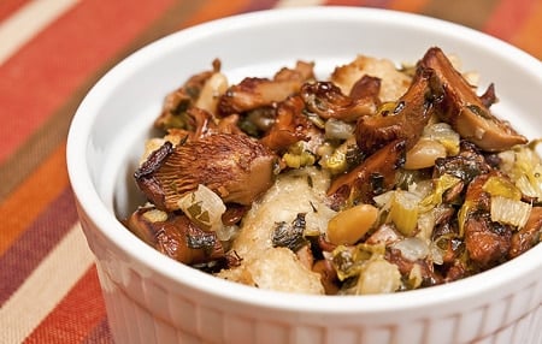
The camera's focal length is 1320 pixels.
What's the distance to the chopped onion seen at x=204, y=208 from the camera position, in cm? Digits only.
30
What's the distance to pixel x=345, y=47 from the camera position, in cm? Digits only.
37
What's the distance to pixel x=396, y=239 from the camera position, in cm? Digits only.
29
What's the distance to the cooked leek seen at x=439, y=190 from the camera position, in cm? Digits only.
30
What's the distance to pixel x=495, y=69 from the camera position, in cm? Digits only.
36
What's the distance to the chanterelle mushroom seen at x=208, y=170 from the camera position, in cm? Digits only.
31
